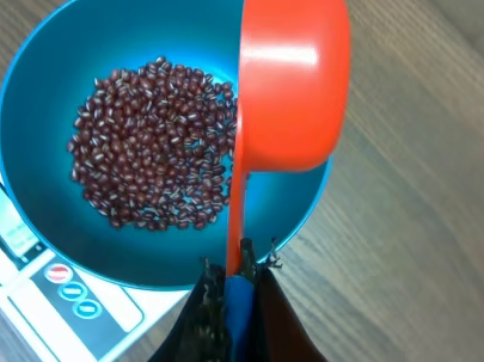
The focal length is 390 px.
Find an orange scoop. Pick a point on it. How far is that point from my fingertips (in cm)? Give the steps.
Where the fingertips would meet: at (248, 287), depth ≈ 9.5 cm
Orange scoop: at (295, 20), depth ≈ 9.8 cm
Ahead = object depth − fingertip depth = 9.8 − 9.5 = 0.3 cm
Right of the fingertips ≈ 1.2 cm
Down from the fingertips ≈ -6.6 cm
Straight-line distance = √(ahead² + right² + down²) = √(0.3² + 1.2² + (-6.6)²) = 6.7 cm
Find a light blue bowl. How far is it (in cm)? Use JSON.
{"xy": [145, 17], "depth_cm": 23.6}
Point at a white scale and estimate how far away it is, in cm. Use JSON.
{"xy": [80, 318], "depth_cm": 23.9}
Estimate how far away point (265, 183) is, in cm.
25.1
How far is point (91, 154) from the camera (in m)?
0.234
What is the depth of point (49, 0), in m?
0.309
